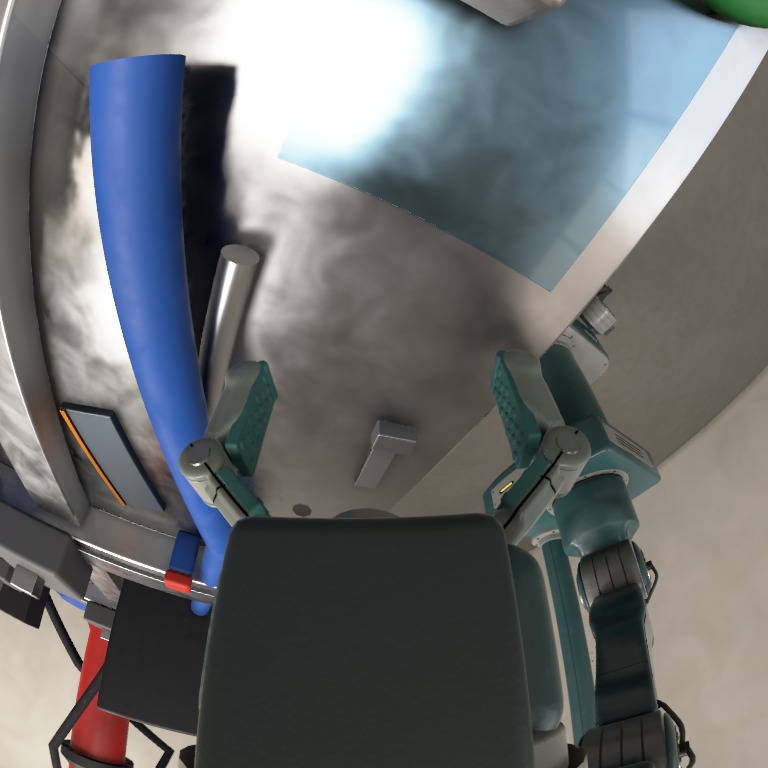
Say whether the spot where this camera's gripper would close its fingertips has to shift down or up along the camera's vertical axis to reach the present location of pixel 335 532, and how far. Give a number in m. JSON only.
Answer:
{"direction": "down", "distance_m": 0.020}

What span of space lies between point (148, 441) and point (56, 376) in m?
0.163

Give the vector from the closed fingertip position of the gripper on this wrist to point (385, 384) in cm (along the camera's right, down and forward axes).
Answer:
(0.2, 0.4, 27.3)

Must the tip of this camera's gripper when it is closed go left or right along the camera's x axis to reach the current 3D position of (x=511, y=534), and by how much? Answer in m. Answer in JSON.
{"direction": "right", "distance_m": 0.028}

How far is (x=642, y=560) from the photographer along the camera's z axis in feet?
1.484

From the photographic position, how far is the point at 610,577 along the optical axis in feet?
1.509

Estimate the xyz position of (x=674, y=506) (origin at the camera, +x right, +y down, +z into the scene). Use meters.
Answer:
(1.863, 0.786, 1.880)

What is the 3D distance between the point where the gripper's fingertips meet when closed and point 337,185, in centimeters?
19.9

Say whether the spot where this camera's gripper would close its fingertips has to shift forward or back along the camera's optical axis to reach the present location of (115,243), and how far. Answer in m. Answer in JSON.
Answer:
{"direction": "forward", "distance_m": 0.067}

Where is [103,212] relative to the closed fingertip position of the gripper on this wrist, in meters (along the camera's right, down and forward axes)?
(-0.170, -0.101, 0.054)

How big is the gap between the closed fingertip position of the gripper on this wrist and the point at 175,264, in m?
0.192

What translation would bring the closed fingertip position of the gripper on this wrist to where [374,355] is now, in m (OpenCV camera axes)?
(-0.008, -0.023, 0.247)

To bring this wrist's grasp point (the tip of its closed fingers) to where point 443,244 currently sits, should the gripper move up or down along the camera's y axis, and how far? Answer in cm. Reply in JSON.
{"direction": "up", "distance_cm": 10.7}

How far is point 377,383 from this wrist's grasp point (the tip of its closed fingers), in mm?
272

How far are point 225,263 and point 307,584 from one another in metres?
0.280

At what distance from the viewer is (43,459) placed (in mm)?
413

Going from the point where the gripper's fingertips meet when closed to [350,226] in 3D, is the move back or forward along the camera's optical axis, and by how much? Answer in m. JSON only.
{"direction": "forward", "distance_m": 0.159}

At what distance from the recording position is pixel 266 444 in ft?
1.517

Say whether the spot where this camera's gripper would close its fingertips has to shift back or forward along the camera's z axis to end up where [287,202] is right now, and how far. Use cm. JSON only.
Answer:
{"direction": "forward", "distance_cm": 14.3}

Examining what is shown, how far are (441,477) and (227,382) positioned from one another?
2.048 meters
